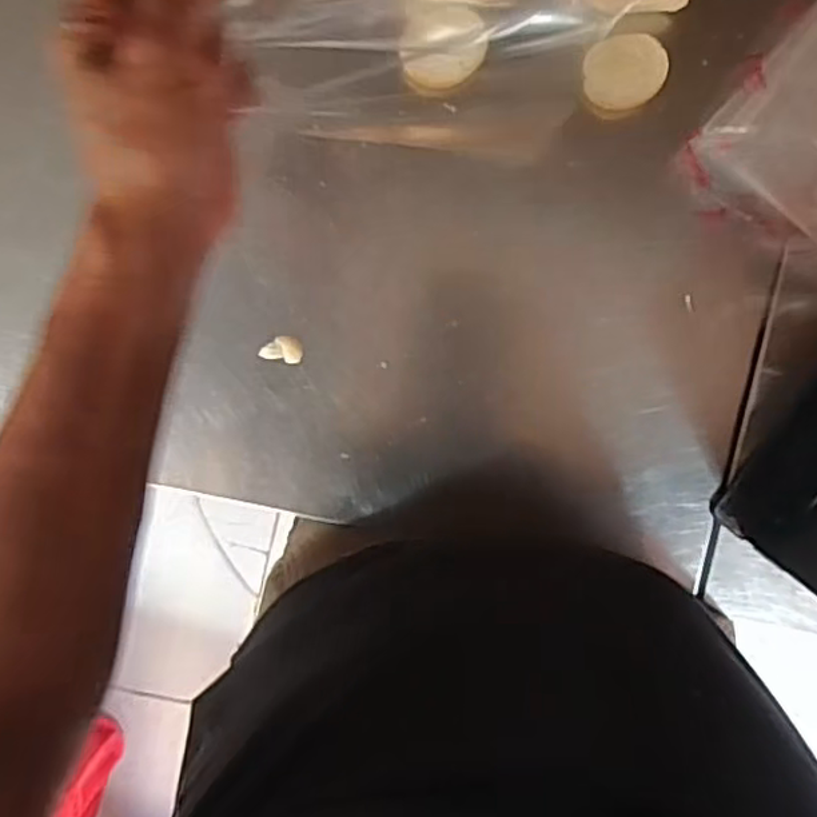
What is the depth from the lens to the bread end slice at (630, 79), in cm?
52.1
